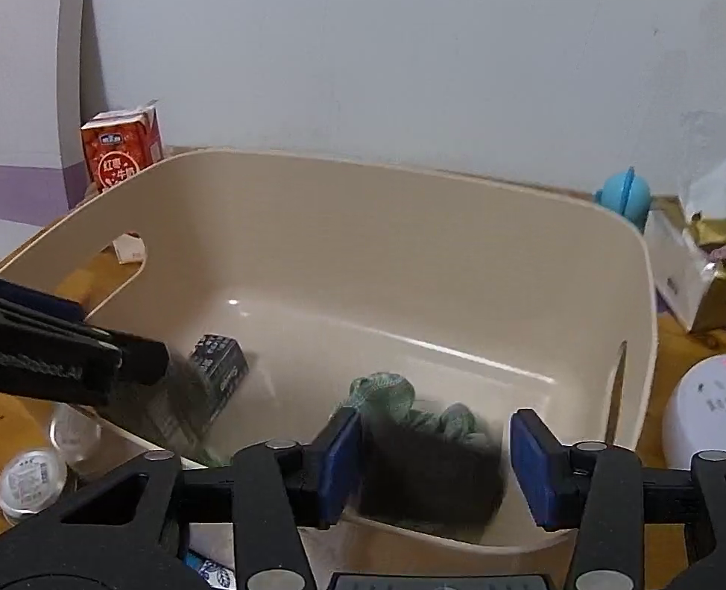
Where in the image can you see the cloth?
(406,405)

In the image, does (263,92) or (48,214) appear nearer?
(263,92)

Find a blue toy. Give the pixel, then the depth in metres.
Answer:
[625,194], 0.404 metres

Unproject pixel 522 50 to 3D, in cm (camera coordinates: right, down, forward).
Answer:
(14.4, -23.1, 47.1)

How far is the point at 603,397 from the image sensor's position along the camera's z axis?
248 mm

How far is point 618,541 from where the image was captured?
62 millimetres

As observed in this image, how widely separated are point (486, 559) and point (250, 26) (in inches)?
23.38

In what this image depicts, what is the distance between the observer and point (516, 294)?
301 millimetres

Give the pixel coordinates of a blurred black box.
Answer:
(431, 477)

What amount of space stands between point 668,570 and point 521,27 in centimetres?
45.5

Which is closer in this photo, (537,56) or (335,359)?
(335,359)

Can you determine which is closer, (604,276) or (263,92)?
(604,276)

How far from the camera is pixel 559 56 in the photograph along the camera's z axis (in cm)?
46.0

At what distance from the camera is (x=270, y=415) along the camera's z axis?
1.024 feet

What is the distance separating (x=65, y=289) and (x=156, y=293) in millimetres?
151

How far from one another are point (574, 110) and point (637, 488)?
48.4 centimetres

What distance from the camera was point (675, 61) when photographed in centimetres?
41.5

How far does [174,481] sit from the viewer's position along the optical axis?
0.276ft

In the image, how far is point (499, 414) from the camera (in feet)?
0.989

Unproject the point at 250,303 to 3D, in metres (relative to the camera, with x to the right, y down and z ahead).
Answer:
(-0.080, 0.006, 0.391)
